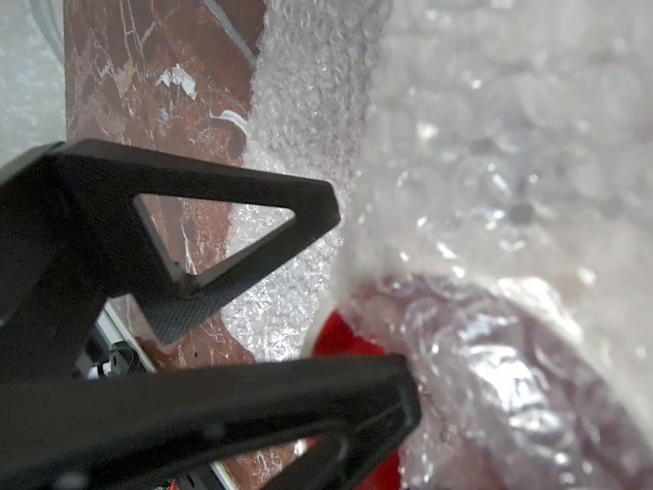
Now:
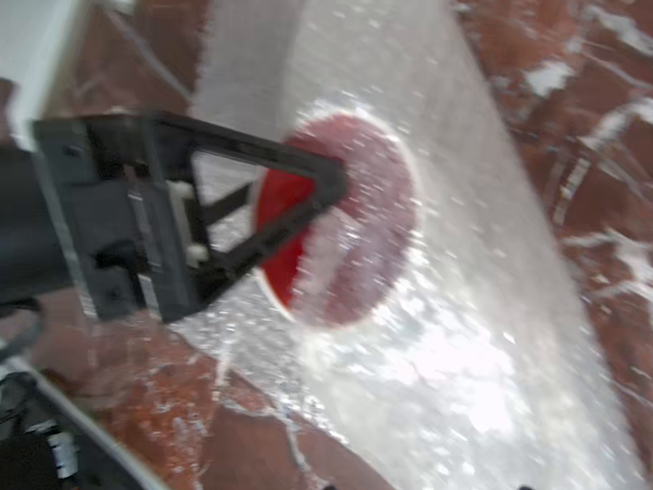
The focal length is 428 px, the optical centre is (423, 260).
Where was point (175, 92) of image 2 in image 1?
[238, 51]
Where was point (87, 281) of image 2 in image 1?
moved
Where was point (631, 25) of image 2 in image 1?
out of view
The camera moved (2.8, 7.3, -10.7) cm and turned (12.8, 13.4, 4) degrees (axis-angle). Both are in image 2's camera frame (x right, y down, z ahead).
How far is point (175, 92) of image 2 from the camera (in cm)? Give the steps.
Same point in image 1: (238, 51)
Lens distortion: small, but non-square pixels can throw off triangulation
Depth ~ 32.6 cm
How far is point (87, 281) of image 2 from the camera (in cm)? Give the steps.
Same point in image 1: it moved, so can't triangulate
Depth ~ 14.2 cm
